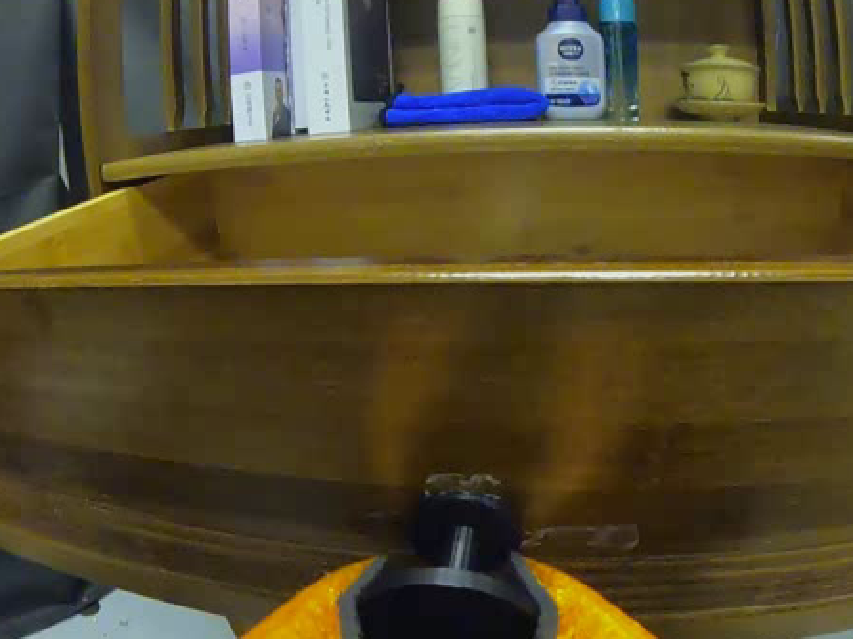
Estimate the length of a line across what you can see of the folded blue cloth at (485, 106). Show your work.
True span ≈ 12.9 cm
Edges: (386, 110), (547, 104)
Apparent span = √((547 - 386)² + (110 - 104)²) = 161 px
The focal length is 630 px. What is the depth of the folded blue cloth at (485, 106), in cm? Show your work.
Distance = focal length × true span / apparent span = 630 × 12.9 / 161 = 50.5 cm
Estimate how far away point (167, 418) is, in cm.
14.4
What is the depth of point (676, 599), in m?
0.15
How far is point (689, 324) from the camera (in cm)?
12.2
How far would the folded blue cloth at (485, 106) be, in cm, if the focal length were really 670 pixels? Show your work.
Distance = focal length × true span / apparent span = 670 × 12.9 / 161 = 53.7 cm
